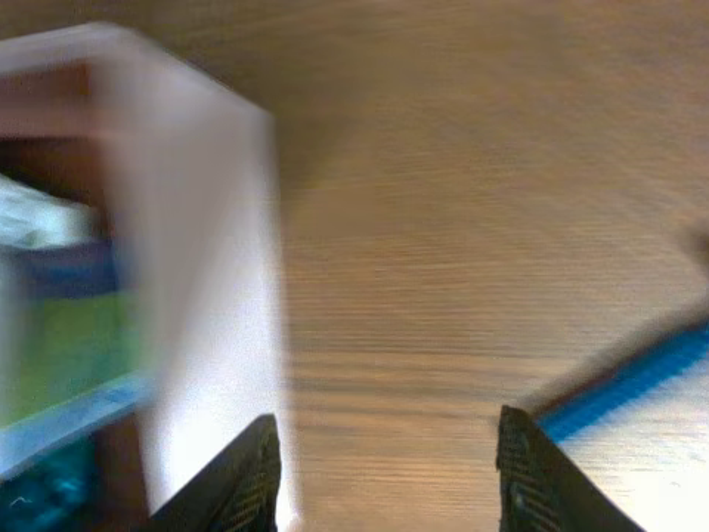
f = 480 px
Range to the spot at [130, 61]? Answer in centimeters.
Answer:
13.0cm
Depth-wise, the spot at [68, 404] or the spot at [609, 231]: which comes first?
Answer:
The spot at [68, 404]
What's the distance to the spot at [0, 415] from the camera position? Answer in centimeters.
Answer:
13.7cm
